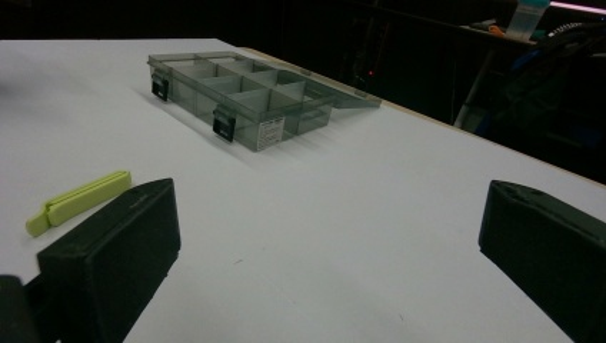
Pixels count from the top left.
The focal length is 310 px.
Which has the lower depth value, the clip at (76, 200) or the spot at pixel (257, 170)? The clip at (76, 200)
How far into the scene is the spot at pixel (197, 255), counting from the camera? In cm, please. 18.7 cm
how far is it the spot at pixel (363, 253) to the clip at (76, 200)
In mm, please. 188 mm
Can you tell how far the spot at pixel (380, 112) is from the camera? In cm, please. 47.2 cm
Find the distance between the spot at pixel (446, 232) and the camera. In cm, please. 24.8 cm
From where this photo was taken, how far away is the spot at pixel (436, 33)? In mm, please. 1186 mm
